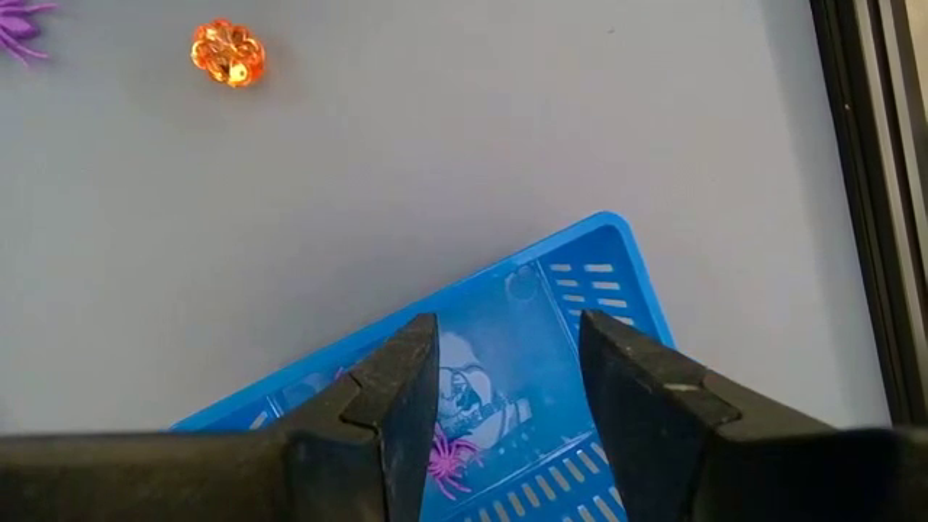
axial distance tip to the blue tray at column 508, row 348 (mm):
80
